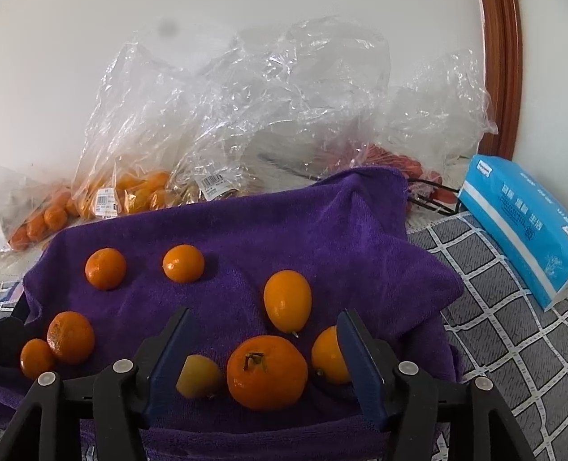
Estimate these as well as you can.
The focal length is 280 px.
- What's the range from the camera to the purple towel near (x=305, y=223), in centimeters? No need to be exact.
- 25 cm.
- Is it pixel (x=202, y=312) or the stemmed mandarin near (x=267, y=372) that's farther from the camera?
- Pixel (x=202, y=312).
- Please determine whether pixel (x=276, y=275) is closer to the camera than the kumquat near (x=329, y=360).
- No.
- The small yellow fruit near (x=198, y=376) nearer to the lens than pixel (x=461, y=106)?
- Yes.
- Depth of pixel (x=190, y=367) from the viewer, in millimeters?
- 135 mm.
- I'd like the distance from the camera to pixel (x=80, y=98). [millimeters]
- 310 mm.
